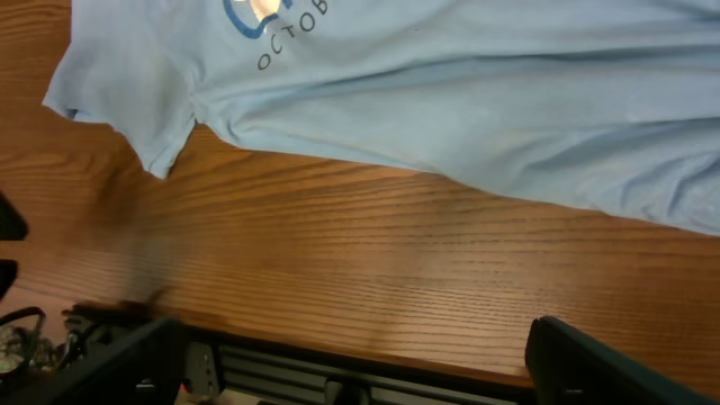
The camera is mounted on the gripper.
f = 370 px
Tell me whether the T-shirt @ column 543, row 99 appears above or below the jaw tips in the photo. Above
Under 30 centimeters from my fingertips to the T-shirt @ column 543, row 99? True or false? True
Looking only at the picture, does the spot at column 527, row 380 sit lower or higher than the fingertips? Lower
